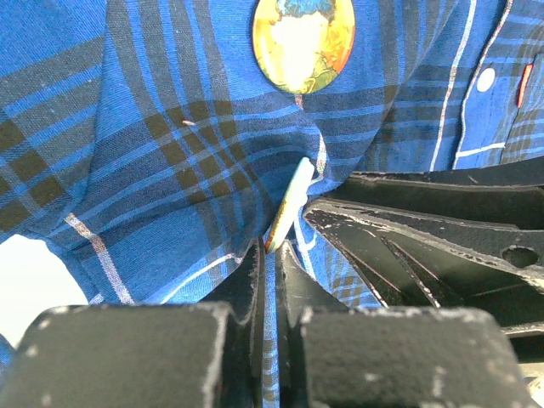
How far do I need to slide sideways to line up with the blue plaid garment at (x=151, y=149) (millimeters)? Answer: 42 mm left, approximately.
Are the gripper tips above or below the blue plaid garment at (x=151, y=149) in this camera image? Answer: The gripper tips appear below the blue plaid garment at (x=151, y=149) in the camera image.
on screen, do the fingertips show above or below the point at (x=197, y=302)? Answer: The fingertips appear above the point at (x=197, y=302) in the camera image.
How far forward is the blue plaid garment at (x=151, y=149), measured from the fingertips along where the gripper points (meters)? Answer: 0.009 m from the fingertips.
